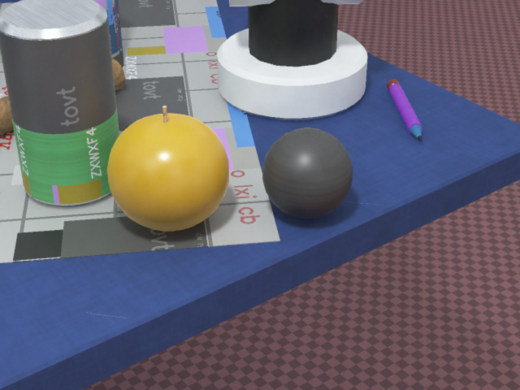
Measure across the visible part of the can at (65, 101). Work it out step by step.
Actual size ~ 6.4 cm
Opposite edges: (10, 107), (115, 96)
Apparent size = sqrt((115 - 10)**2 + (107 - 96)**2) = 106 px
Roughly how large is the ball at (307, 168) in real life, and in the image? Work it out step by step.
Actual size ~ 5.5 cm
Opposite edges: (307, 128), (307, 218)
Apparent size = 218 - 128 = 90 px
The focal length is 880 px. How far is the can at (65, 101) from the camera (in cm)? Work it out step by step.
Distance = focal length * actual size / apparent size = 880 * 6.4 / 106 = 53.1 cm
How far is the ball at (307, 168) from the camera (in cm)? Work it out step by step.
Distance = focal length * actual size / apparent size = 880 * 5.5 / 90 = 53.8 cm
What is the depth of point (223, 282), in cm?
50.6
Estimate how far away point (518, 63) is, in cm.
224.0
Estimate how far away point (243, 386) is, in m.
1.279
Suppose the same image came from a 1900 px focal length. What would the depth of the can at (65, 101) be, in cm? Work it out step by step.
Distance = focal length * actual size / apparent size = 1900 * 6.4 / 106 = 114.7 cm
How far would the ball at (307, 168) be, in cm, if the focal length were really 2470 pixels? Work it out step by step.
Distance = focal length * actual size / apparent size = 2470 * 5.5 / 90 = 150.9 cm
